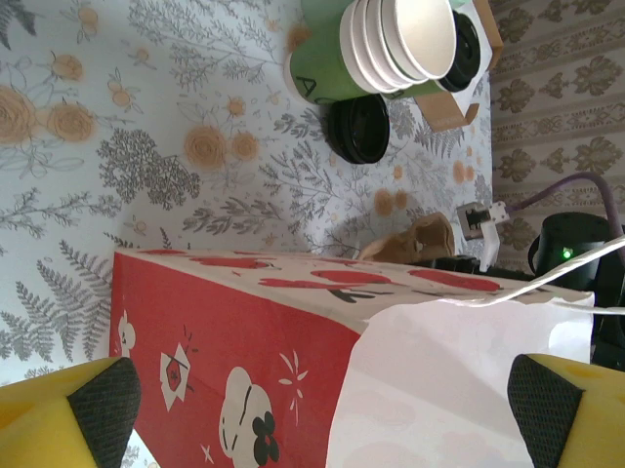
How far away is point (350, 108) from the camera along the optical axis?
0.421m

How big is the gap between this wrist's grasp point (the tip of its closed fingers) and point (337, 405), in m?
0.021

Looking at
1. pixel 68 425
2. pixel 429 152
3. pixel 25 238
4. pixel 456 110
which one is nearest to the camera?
pixel 68 425

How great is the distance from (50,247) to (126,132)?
104 millimetres

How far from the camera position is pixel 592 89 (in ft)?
2.212

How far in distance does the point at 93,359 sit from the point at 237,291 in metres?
0.207

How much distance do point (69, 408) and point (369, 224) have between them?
0.450m

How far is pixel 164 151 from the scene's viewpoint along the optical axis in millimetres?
323

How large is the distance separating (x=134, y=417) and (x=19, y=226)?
233 millimetres

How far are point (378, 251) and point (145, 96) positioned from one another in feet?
1.021

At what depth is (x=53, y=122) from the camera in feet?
0.886

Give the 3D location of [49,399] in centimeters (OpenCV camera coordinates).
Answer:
(-5.0, 3.1, 7.0)

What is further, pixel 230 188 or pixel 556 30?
pixel 556 30

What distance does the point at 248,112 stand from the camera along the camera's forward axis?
0.378 metres

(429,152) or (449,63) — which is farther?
(429,152)

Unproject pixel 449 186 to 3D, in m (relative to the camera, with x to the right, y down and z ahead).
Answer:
(0.225, -0.081, 0.638)

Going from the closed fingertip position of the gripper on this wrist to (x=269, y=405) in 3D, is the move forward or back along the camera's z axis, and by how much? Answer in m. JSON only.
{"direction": "forward", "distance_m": 0.041}

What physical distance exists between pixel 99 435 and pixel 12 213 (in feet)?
0.802

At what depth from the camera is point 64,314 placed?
0.276 metres

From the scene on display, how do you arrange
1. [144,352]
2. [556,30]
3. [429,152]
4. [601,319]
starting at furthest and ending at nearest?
1. [556,30]
2. [429,152]
3. [601,319]
4. [144,352]

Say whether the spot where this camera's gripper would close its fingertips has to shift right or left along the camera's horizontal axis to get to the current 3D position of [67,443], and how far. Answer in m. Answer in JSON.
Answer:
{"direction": "left", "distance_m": 0.048}

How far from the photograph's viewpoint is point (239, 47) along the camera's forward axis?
370 millimetres

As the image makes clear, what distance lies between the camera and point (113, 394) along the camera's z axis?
0.085m

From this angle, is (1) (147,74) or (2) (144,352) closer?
(2) (144,352)

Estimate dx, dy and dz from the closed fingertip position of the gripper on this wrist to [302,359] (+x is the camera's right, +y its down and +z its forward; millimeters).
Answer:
(-6, 5, 27)

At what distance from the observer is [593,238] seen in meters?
0.321

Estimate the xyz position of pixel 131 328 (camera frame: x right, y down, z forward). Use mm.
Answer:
(-126, 64, 258)
